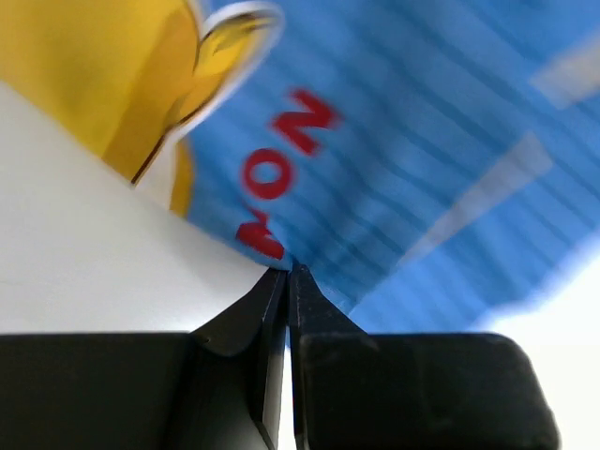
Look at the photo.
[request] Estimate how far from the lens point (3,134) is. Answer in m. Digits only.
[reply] 0.119
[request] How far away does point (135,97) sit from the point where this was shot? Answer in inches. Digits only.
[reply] 4.7
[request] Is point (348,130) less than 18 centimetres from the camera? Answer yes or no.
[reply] yes
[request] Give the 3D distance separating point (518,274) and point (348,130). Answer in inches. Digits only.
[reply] 4.0
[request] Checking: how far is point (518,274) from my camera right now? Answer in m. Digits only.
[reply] 0.159
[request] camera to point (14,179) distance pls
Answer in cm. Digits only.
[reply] 12.4
